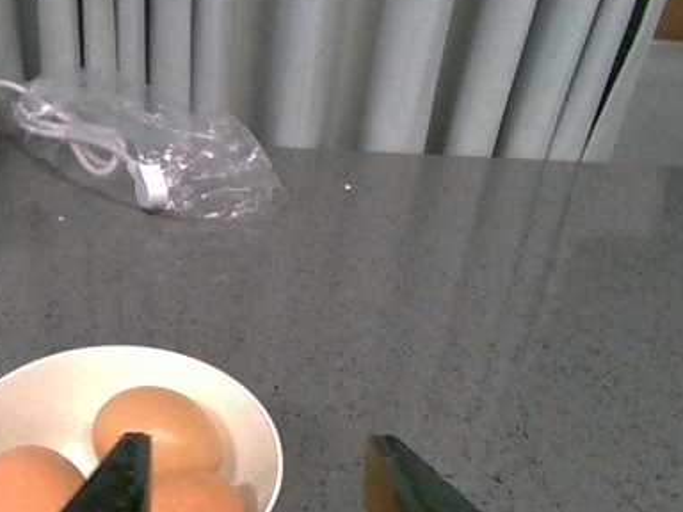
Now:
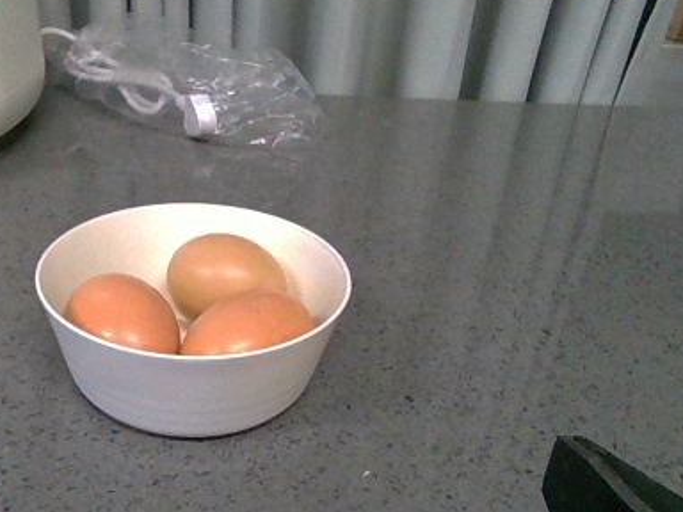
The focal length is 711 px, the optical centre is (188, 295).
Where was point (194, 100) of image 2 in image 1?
[145, 172]
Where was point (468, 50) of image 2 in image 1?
[434, 102]
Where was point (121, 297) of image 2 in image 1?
[33, 485]
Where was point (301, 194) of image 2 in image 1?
[252, 286]
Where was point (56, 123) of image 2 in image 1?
[1, 188]
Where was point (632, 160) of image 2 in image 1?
[596, 236]
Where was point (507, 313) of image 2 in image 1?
[457, 453]
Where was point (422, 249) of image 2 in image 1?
[374, 362]
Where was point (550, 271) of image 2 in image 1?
[505, 391]
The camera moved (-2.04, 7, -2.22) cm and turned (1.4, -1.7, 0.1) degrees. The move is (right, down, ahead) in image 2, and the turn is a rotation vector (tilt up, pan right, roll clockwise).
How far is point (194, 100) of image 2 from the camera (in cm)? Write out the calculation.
Match in image 1: (145, 172)
Lens distortion: small
With the camera's turn undone = (145, 172) rotated by (-1.4, 1.7, -0.1) degrees = (166, 190)
Shift in y = 190 − 100 = 90 px
Pixels from centre = 190 − 295 = -105 px
Depth = (focal length × move down − pixels from centre × move ahead) / shift = (711 × 7 − (-105) × (-2.22)) / 90 = (4977 − 233.1) / 90 = 4743.9 / 90 = 52.7 cm
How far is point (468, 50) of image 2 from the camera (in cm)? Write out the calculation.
Match in image 1: (434, 102)
Lens distortion: small
With the camera's turn undone = (434, 102) rotated by (-1.4, 1.7, -0.1) degrees = (456, 118)
Shift in y = 118 − 50 = 68 px
Pixels from centre = 118 − 295 = -177 px
Depth = (focal length × move down − pixels from centre × move ahead) / shift = (711 × 7 − (-177) × (-2.22)) / 68 = (4977 − 392.94) / 68 = 4584.06 / 68 = 67.4 cm
